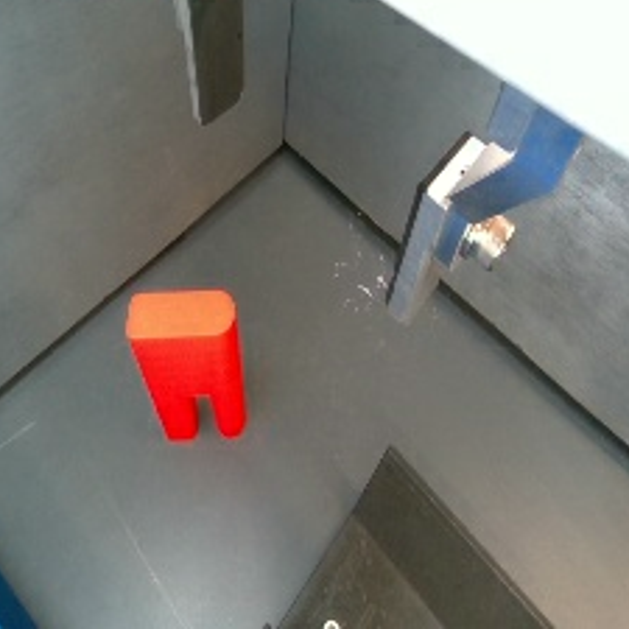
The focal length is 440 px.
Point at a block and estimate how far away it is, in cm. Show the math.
Pixel: (183, 345)
Edge pixels: (142, 370), (239, 360)
Size in pixels = sqrt((239 - 142)^2 + (370 - 360)^2) = 98 px
Real size: about 5.0 cm
Depth = focal length * real size / size in pixels = 440 * 5.0 / 98 = 22.4 cm
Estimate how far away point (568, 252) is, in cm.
29.2
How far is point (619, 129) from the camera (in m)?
0.07
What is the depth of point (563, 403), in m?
0.30
